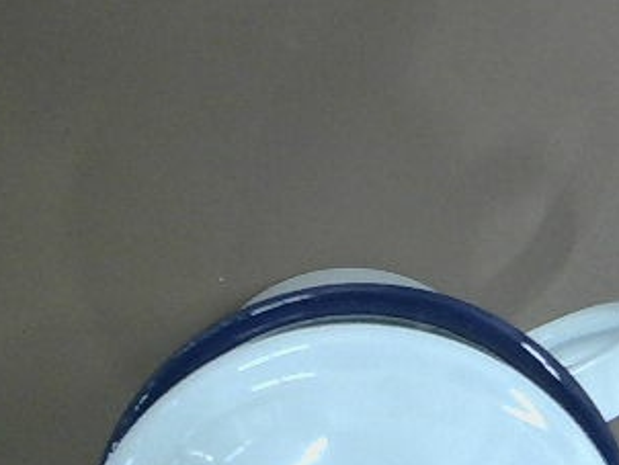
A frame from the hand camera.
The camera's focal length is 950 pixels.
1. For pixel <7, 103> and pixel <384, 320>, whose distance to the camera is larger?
Pixel <7, 103>
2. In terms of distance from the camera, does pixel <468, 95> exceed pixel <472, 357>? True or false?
True
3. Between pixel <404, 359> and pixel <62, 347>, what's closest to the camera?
Pixel <404, 359>
